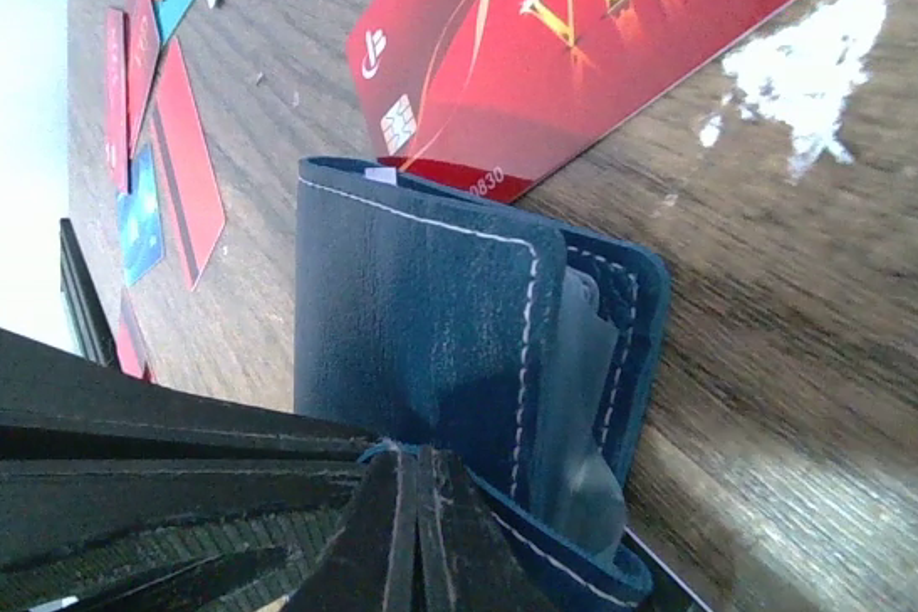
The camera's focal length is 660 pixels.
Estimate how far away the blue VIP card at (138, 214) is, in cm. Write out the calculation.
True size ≈ 5.6 cm
Opposite edges: (132, 161), (145, 271)
Apparent size = √((145 - 132)² + (271 - 161)²) = 111 px
Distance from the camera = focal length · true size / apparent size = 660 · 5.6 / 111 = 33.3 cm
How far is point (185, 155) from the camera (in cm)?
24.9
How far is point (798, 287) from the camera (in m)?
0.07
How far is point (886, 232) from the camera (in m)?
0.06
